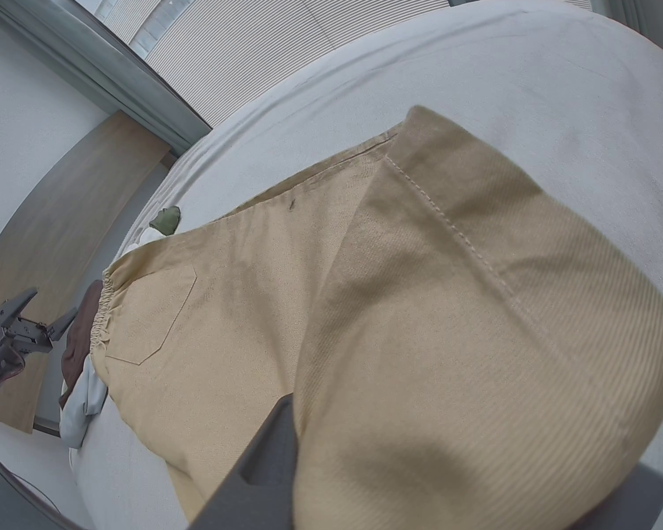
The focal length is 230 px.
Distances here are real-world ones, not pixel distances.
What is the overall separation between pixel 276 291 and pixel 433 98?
0.24 m

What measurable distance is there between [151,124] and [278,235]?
1.33 meters

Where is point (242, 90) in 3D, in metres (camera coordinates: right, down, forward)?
(-0.408, -0.865, 0.920)

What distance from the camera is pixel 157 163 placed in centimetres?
96.0

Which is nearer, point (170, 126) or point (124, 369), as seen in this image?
point (124, 369)

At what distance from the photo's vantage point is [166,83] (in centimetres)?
82.4

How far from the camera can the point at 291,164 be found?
25.7 cm

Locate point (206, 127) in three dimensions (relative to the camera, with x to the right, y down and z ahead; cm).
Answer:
(-63.5, -74.2, 100.1)

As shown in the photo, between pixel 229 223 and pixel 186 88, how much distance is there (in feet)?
3.96

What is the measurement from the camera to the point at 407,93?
223 millimetres

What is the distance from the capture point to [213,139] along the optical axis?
2.355 ft

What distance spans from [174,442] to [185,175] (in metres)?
0.76

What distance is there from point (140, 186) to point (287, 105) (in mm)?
972

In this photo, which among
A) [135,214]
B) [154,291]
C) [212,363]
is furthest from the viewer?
[135,214]

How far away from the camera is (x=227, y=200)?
30.5cm

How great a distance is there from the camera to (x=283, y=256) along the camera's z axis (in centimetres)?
19.1

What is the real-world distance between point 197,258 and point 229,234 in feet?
0.19

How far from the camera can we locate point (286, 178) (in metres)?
0.24

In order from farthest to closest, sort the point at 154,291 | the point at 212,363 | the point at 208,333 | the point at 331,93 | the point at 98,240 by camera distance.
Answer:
the point at 98,240, the point at 331,93, the point at 154,291, the point at 208,333, the point at 212,363

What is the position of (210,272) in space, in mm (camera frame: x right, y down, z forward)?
(-136, 8, 237)

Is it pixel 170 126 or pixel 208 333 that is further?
pixel 170 126

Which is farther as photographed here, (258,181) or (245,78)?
(245,78)

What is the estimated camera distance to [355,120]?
0.24 m
